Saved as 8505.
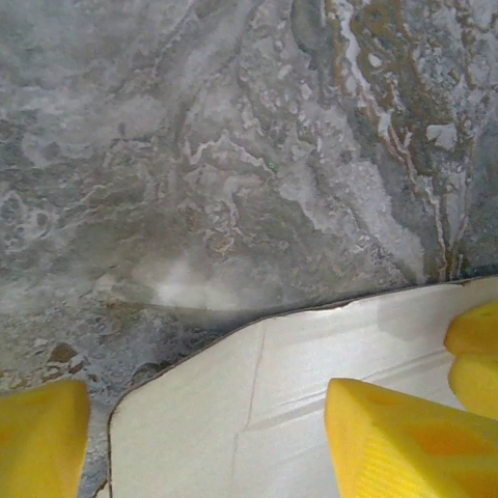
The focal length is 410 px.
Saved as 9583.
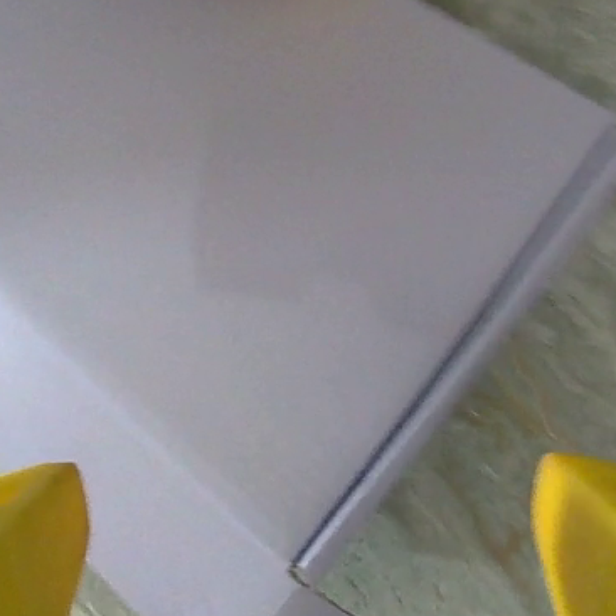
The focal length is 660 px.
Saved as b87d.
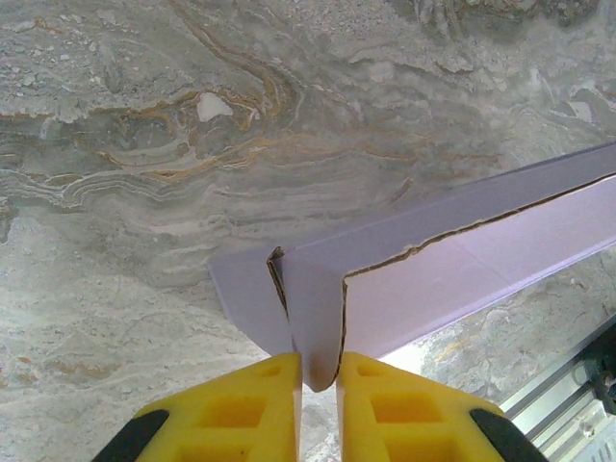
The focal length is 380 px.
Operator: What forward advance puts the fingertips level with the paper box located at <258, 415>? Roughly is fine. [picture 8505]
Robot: Approx. 0.03 metres.
